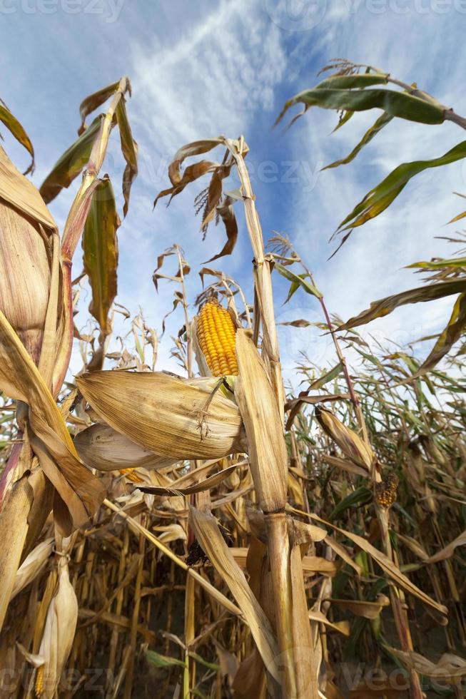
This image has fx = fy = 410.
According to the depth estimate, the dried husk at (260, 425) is 44.7 centimetres from the camera.
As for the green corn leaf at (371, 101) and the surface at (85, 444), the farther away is the green corn leaf at (371, 101).
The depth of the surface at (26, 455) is 36.5 centimetres.
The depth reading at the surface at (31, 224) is 40.4 centimetres.
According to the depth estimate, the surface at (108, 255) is 59.2 centimetres from the camera.
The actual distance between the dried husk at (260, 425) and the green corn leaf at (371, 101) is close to 56.9 centimetres.
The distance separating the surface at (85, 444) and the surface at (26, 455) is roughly 11.2 centimetres.
